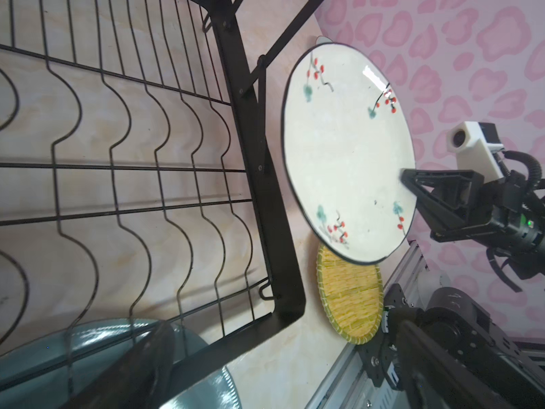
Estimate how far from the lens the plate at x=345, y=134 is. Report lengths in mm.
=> 219
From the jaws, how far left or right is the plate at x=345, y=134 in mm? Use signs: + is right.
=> 62
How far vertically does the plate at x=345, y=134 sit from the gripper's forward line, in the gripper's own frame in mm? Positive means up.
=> 46
